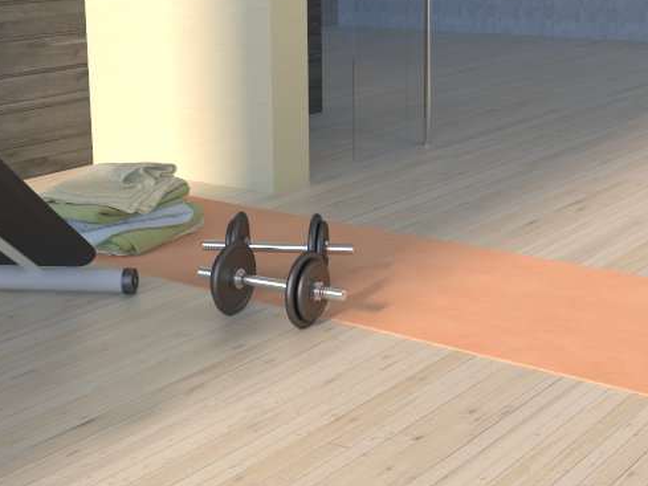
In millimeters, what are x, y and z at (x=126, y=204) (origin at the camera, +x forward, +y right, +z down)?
(3193, -539, -105)

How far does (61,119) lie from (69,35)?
312mm

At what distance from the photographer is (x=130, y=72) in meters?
4.21

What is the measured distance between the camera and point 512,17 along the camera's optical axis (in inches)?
356

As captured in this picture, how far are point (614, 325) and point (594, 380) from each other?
34 centimetres

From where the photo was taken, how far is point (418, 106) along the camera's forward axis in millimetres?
4626

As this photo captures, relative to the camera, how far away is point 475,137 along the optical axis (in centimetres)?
489

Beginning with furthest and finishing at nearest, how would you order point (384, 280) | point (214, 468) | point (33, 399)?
1. point (384, 280)
2. point (33, 399)
3. point (214, 468)

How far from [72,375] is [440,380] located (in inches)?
29.2

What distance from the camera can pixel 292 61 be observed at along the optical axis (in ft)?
12.8

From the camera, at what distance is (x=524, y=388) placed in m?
2.31

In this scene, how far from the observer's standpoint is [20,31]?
4.05 m

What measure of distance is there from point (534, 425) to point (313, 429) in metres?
0.40

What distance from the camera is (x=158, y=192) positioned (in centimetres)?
328

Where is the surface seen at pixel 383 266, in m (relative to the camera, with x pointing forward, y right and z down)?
(3.10, 0.16, 0.06)

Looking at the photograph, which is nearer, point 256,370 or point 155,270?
point 256,370

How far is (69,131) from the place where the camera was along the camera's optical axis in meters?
4.31

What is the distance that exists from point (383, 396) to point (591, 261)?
1.07m

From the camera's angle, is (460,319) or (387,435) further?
(460,319)

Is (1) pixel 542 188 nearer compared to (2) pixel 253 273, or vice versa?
(2) pixel 253 273

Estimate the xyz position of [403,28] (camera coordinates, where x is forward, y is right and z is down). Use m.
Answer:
(4.45, 0.30, -0.82)

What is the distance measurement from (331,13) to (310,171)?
3.09ft

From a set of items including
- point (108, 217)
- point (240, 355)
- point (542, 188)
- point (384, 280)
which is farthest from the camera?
point (542, 188)
